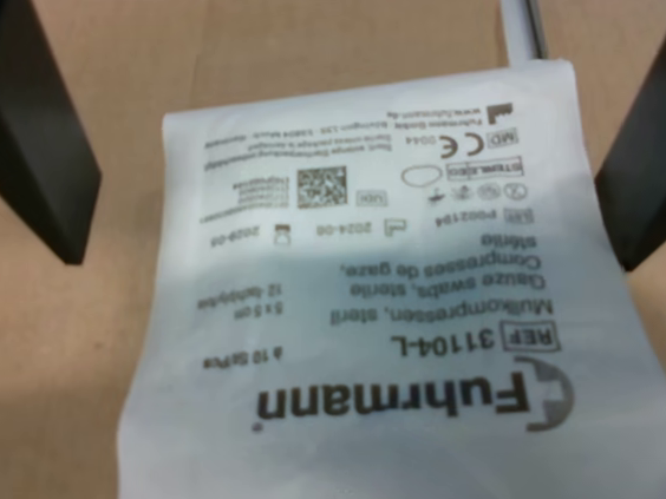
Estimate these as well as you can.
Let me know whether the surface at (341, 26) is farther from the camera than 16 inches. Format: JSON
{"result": false}
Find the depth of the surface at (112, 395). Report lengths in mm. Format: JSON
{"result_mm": 130}
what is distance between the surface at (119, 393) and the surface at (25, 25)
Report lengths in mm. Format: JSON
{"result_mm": 65}
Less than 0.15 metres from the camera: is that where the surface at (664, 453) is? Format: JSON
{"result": true}
